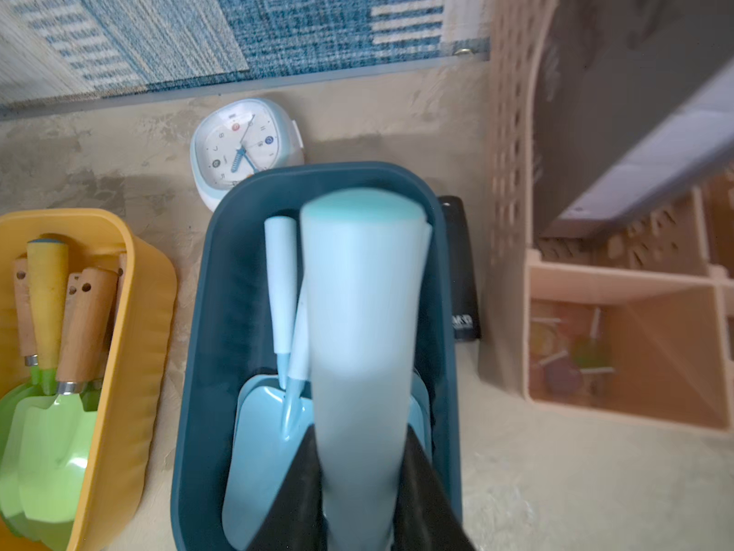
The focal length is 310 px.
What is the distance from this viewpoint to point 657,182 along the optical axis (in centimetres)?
16.8

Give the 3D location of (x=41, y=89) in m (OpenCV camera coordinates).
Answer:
(-0.397, -0.211, 0.361)

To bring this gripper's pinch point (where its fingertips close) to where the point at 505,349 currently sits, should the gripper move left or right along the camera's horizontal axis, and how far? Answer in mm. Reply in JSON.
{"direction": "right", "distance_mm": 81}

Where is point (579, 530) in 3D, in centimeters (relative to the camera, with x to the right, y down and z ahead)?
(14.0, 15.8, 21.0)

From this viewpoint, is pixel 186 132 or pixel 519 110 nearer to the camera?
pixel 519 110

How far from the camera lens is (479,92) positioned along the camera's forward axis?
294 millimetres

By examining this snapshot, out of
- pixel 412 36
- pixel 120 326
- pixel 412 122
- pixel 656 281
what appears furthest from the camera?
pixel 412 36

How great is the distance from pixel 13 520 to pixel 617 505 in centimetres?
42.8

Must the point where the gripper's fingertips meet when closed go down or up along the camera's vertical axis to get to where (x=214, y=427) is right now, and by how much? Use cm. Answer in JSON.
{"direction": "down", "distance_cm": 4.7}

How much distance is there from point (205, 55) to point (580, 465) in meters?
0.486

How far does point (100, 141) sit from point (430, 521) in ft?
1.481

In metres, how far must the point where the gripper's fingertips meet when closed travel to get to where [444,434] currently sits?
0.102

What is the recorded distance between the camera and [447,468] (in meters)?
0.172

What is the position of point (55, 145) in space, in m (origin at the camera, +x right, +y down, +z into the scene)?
(-0.356, -0.138, 0.339)

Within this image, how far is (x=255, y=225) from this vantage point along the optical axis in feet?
0.820

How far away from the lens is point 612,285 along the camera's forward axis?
0.560 ft

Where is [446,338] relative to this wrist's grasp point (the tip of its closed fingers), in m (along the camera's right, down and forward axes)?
(0.048, -0.016, 0.086)

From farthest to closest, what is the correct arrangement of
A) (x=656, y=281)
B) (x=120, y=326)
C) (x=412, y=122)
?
(x=412, y=122) → (x=120, y=326) → (x=656, y=281)

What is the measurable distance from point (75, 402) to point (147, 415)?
0.047m

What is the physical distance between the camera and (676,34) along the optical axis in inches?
4.48

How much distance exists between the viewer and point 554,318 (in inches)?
8.91

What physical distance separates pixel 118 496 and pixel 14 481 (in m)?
0.095

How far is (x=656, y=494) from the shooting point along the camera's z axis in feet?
0.690

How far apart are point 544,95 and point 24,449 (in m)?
0.451

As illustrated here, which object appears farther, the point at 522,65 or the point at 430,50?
the point at 430,50

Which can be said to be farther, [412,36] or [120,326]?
[412,36]

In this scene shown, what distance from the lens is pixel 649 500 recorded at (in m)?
0.210
